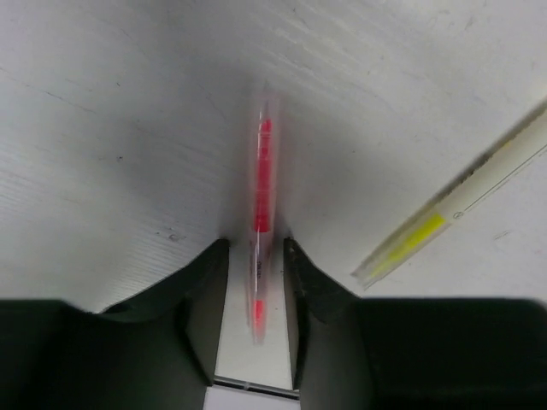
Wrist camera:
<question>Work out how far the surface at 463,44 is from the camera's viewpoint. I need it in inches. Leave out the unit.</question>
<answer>3.7</answer>
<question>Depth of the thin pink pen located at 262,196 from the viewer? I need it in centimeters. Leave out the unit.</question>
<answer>12.5</answer>
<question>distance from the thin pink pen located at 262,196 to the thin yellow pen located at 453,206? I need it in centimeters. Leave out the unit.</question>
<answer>7.3</answer>
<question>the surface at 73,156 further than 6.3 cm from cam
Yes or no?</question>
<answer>Yes</answer>
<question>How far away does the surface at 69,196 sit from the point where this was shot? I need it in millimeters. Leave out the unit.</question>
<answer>129</answer>
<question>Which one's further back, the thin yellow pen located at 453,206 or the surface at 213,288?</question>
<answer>thin yellow pen located at 453,206</answer>
